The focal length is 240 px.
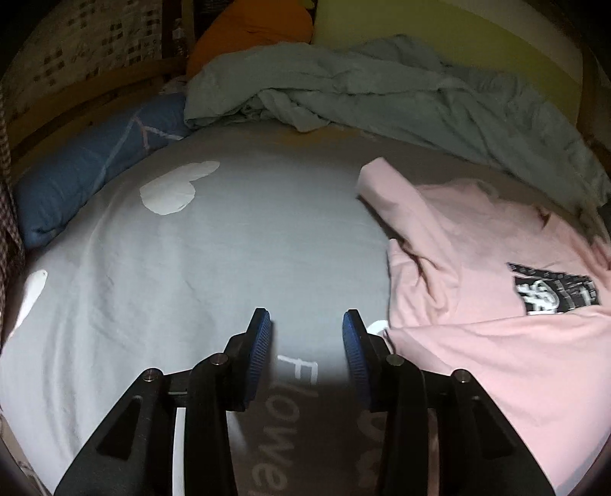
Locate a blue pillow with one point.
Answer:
(88, 163)

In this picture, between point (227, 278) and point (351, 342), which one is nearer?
point (351, 342)

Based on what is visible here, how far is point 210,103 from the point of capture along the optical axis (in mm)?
395

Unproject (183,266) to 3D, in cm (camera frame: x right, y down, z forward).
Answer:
(-9.3, 0.9, 16.3)

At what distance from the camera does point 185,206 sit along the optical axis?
0.220 metres

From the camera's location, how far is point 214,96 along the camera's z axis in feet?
1.285

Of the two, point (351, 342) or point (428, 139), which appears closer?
point (351, 342)

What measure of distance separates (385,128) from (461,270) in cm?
37.5

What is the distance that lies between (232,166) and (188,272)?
18.3cm

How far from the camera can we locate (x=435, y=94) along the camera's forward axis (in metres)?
0.376

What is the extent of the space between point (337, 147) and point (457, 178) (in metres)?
0.203

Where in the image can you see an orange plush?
(248, 30)

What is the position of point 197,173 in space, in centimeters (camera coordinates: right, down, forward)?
(-14.4, -11.0, 27.9)

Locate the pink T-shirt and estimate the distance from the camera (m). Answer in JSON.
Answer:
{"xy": [477, 343], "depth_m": 0.112}

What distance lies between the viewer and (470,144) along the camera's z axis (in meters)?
0.354

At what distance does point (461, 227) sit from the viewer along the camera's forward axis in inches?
7.86

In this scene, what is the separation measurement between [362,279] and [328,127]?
1.229 feet

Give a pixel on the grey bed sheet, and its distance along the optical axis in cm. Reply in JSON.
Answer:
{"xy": [190, 267], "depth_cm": 16.3}

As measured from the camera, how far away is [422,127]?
38.5 cm

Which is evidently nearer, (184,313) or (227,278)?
(184,313)

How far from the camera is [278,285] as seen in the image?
0.154 meters
